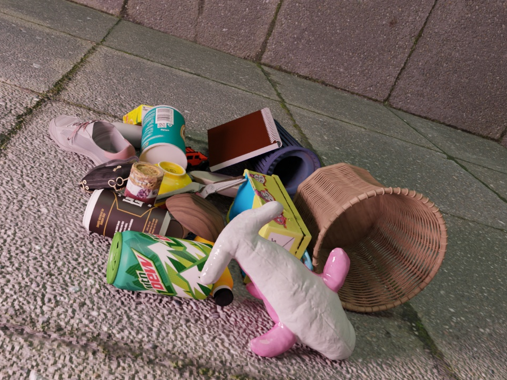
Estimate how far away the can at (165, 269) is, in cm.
69.4
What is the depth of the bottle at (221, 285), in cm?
76.5
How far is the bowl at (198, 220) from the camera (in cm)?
81.5
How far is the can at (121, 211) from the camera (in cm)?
78.2
